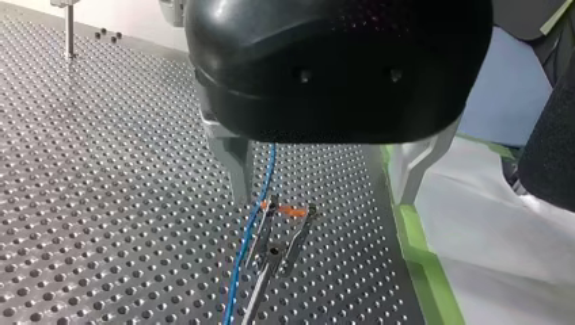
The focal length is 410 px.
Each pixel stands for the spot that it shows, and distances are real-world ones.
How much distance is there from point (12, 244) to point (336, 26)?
1.324 feet

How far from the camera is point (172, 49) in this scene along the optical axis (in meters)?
0.840

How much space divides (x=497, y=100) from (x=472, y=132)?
0.473 feet

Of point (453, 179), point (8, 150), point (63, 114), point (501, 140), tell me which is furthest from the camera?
point (501, 140)

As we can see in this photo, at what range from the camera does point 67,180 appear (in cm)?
45.4

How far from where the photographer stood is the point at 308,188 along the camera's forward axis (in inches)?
22.58

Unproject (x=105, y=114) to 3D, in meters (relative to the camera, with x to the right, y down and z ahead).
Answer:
(-0.263, -0.086, 0.581)

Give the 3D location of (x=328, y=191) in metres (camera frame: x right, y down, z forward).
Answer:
(0.052, 0.023, 0.584)

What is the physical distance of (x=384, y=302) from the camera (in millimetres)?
441

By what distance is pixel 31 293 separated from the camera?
1.110 feet

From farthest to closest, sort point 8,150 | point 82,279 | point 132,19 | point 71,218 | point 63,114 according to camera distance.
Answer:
point 132,19 → point 63,114 → point 8,150 → point 71,218 → point 82,279

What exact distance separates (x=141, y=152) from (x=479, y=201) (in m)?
0.556

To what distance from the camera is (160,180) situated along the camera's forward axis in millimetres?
499

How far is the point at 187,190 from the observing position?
499mm

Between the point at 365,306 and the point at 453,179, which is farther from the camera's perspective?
the point at 453,179

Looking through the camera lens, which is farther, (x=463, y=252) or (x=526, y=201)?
(x=526, y=201)

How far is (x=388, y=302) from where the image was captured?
0.443 m

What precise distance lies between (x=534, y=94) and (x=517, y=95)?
0.189 feet

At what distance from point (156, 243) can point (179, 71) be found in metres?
0.445

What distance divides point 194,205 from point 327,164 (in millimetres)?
241

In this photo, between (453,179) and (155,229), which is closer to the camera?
(155,229)

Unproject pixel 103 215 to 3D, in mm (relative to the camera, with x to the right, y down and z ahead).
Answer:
(-195, 42, 427)

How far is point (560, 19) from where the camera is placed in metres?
1.180
